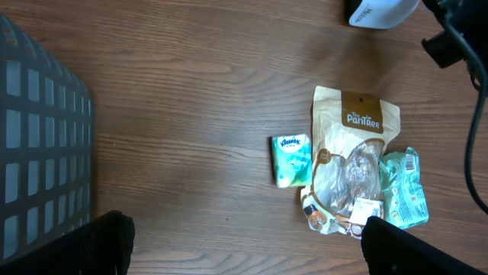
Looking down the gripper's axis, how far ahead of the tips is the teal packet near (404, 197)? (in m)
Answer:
Around 0.240 m to go.
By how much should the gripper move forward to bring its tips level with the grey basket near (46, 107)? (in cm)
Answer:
12.2 cm forward.
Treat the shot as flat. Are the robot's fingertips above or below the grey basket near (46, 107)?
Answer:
In the shot, the robot's fingertips are below the grey basket near (46, 107).
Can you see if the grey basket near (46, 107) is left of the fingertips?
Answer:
Yes.
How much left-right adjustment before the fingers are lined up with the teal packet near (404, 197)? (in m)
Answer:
Best guess: 0.254 m to the right.
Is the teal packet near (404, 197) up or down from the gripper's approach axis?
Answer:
Move the gripper down.
